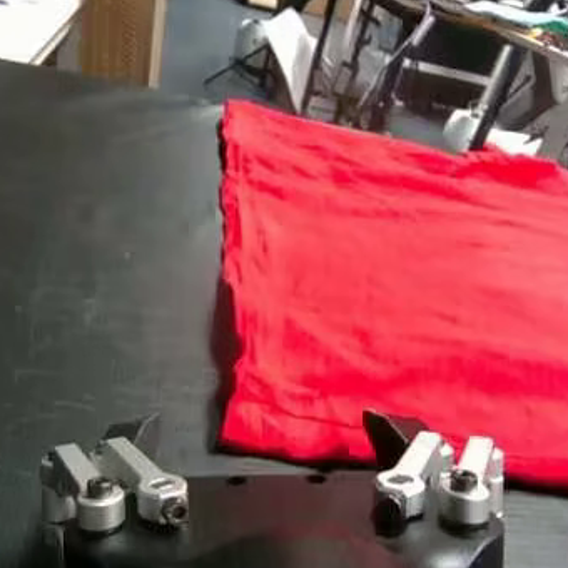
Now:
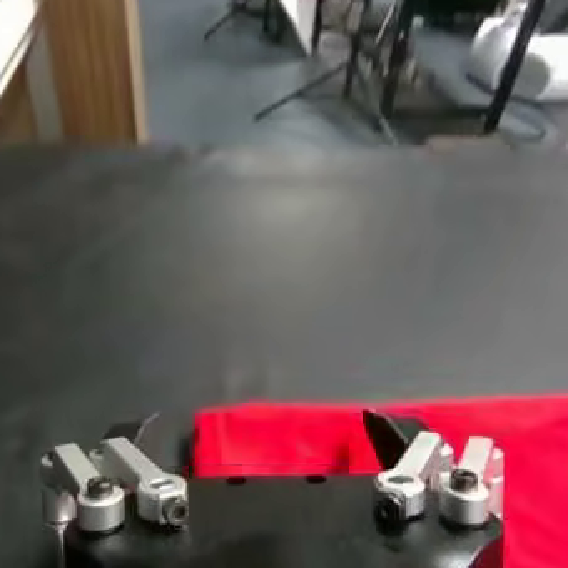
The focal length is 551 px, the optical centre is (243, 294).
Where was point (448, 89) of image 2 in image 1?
hidden
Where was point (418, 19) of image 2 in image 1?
[398, 102]
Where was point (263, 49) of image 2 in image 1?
[256, 101]
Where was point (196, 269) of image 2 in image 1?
[200, 162]
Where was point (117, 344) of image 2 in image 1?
[144, 185]
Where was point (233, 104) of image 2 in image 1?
hidden
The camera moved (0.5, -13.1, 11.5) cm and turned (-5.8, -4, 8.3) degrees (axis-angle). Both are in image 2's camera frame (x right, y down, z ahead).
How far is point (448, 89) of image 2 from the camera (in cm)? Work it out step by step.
Match in image 1: hidden, so can't triangulate
Depth by eye ~ 260.6 cm
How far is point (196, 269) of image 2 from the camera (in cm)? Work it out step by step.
Match in image 1: (200, 162)
Lens distortion: small
Without the rotation = (200, 162) rotated by (5.8, 4, -8.3) degrees = (215, 107)
Disparity in y = 107 - 269 = -162 px
Pixels from centre = 107 - 294 = -187 px
Depth = (focal length * move down - pixels from centre * move ahead) / disparity = (551 * (-13.1) - (-187) * 11.5) / (-162) = (-7218.1 - (-2150.5)) / (-162) = -5067.6 / (-162) = 31.3 cm
